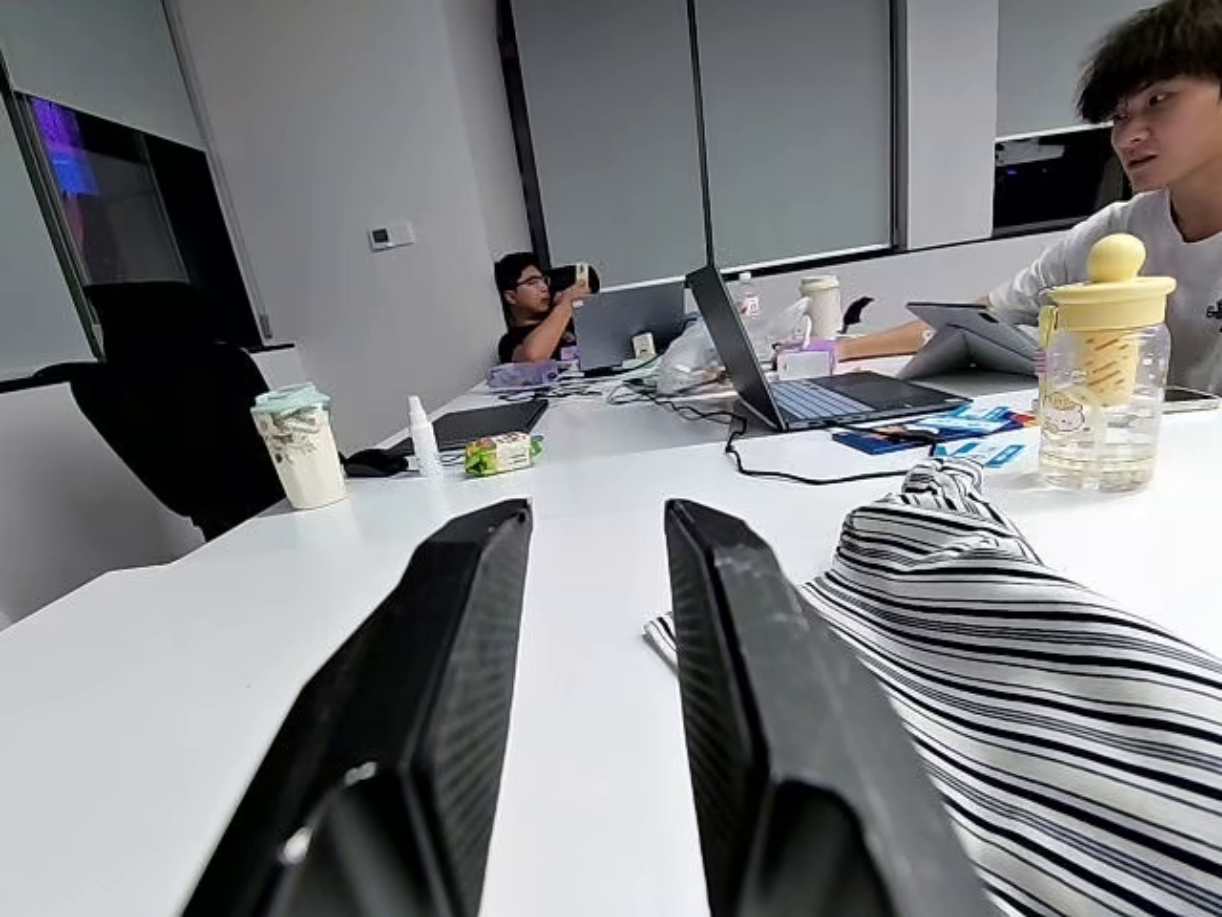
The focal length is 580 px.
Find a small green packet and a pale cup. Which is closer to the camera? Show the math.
Small green packet: pixel (501, 453), depth ≈ 76.0 cm
Pale cup: pixel (296, 446), depth ≈ 68.5 cm
Comparison: 68.5 < 76.0
Closer: pale cup
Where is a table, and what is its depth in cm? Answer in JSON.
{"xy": [191, 631], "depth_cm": 47.3}
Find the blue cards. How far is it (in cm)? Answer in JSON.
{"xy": [953, 426], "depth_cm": 66.6}
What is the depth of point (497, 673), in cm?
7.3
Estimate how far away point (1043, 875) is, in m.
0.185
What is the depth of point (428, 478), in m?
0.802
